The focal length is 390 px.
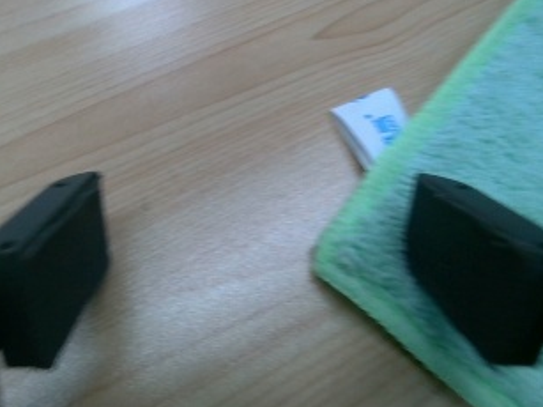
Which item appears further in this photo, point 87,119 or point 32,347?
point 87,119

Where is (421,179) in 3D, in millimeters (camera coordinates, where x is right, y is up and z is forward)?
(32, 5, 87)

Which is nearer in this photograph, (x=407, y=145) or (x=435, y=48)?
(x=407, y=145)

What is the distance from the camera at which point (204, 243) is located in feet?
0.333

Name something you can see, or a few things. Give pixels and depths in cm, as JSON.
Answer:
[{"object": "small white tag", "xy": [374, 124], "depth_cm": 12.4}]

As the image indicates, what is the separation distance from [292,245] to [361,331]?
0.089 ft

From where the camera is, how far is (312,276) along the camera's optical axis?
10.1cm

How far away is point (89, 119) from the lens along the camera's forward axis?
114 mm

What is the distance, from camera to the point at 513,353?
0.069 metres

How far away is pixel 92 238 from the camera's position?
77mm

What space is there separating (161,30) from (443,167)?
0.336 feet

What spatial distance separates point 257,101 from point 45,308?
87mm

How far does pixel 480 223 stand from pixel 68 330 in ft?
0.255

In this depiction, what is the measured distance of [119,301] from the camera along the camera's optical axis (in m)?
0.092

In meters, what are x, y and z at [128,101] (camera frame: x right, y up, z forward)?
(-0.046, 0.033, 0.118)

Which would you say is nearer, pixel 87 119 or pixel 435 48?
pixel 87 119

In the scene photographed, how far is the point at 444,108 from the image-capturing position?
12.8 cm

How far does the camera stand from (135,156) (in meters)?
0.110
